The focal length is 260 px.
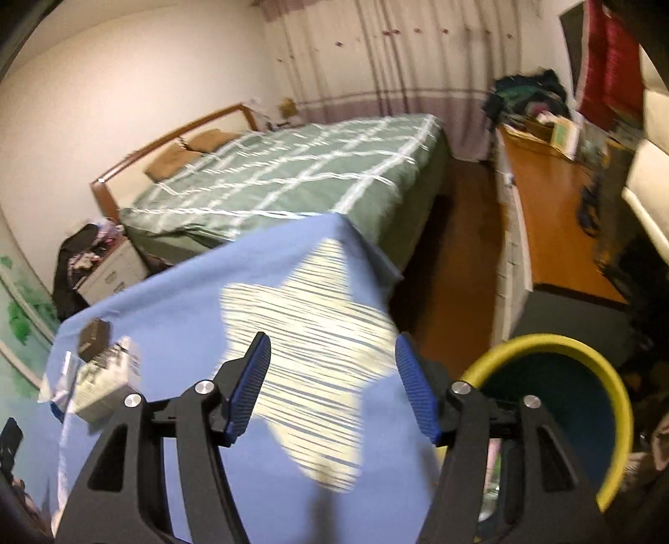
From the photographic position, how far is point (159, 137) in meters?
1.755

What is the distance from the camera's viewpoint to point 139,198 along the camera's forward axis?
1.638 meters

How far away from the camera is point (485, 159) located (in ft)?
6.974

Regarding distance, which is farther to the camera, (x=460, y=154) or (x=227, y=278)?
(x=460, y=154)

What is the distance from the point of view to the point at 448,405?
6.9 centimetres

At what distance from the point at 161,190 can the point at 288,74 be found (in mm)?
2197

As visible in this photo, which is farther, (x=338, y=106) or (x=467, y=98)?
(x=338, y=106)

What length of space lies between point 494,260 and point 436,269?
0.362 metres

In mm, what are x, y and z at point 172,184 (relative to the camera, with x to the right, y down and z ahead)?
(-1200, -670, 1578)

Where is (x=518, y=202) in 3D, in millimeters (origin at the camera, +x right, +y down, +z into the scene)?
(589, -227, 637)

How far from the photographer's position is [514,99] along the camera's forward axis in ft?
3.711

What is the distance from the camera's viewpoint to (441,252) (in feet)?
4.624

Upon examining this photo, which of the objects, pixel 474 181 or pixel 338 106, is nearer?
pixel 474 181

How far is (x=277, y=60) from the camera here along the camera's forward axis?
2.371 metres

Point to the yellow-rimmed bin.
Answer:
[619, 389]

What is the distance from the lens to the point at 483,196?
68.67 inches

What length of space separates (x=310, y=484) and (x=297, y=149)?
5.321 feet

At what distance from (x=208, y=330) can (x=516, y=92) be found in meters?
2.133
